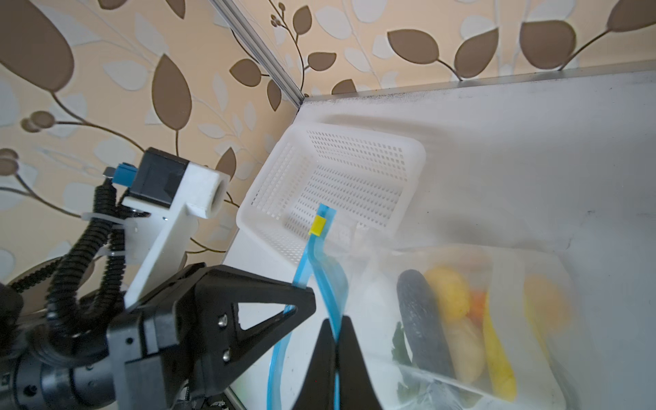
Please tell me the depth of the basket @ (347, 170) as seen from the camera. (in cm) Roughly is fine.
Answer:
Around 53 centimetres.
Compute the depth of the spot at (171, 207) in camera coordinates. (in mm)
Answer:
Around 141 millimetres.
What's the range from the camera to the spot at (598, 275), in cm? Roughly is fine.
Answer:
Around 28 centimetres.
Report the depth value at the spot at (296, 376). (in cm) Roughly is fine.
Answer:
Around 41 centimetres.
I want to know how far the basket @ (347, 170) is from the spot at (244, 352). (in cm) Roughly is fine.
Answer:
Around 42 centimetres.
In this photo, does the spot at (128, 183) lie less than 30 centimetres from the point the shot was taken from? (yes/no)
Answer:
Yes.
